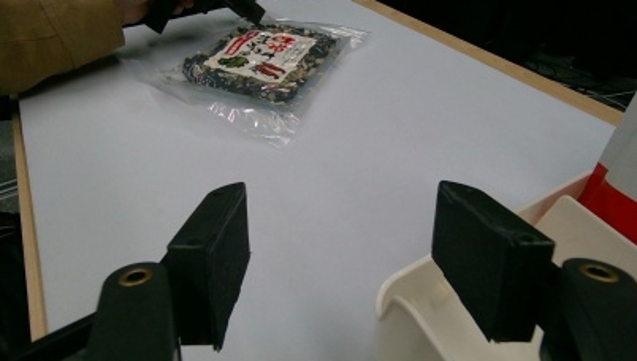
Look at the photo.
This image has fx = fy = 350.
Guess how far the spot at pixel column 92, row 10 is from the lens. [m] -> 0.371
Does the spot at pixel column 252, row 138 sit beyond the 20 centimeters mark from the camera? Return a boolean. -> True
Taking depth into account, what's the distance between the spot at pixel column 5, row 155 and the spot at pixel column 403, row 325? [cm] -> 168.7
